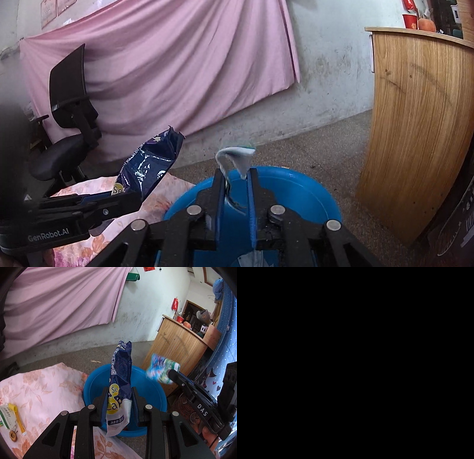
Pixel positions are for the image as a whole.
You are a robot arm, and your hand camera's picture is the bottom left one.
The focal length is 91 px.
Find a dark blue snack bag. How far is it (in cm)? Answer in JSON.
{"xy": [121, 379], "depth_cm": 11.4}
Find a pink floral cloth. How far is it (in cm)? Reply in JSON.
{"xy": [44, 385], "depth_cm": 16.3}
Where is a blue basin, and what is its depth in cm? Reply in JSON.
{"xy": [160, 398], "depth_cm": 28.1}
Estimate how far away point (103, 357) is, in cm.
114.6
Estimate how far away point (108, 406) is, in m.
0.098
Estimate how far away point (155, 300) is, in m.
1.334
